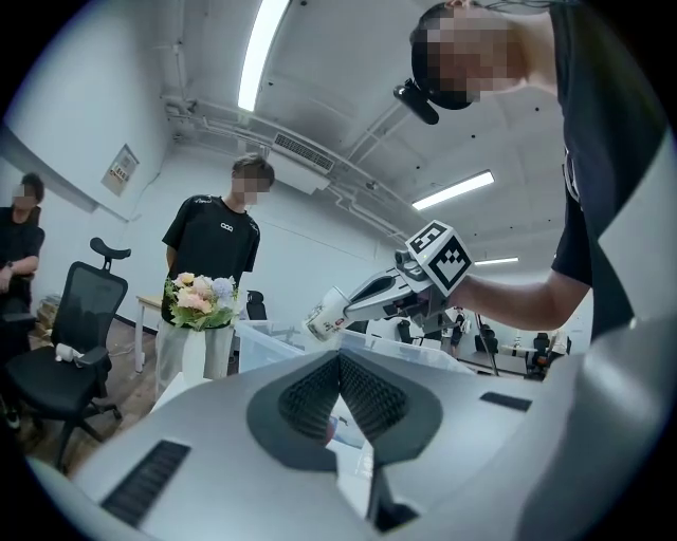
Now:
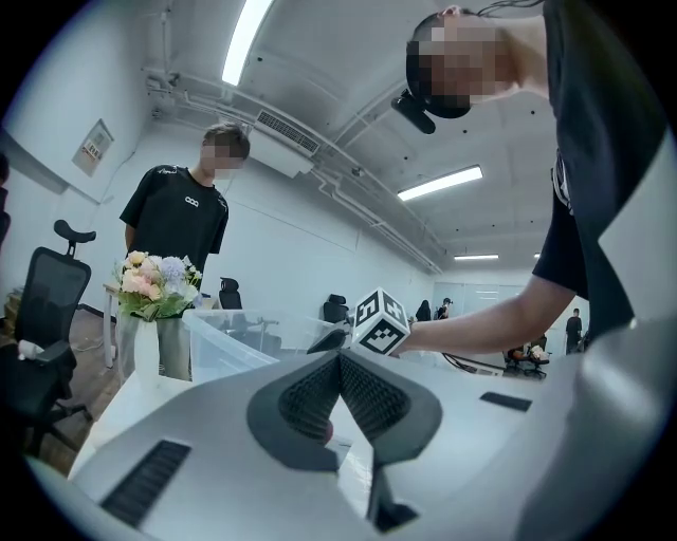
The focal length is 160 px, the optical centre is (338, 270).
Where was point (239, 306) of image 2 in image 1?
[264, 317]
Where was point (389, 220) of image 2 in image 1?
[406, 229]
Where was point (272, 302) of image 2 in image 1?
[295, 313]
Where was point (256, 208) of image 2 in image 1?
[278, 225]
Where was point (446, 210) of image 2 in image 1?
[463, 216]
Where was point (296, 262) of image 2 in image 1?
[317, 274]
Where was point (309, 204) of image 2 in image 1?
[327, 218]
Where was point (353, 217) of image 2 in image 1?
[370, 228]
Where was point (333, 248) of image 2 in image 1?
[352, 260]
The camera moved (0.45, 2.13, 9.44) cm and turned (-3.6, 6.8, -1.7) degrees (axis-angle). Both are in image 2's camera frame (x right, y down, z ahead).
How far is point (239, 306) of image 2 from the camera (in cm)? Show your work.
Same point in image 1: (264, 317)
Lens distortion: too large to triangulate
Depth by eye ≈ 180.3 cm
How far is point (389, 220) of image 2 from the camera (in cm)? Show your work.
Same point in image 1: (406, 229)
Lens distortion: small
Corrected for the turn = (406, 229) rotated by (3.6, -6.8, 1.7) degrees = (387, 222)
Shift in x = 387 − 389 = -2 px, too small to triangulate
Depth by eye ≈ 354.1 cm
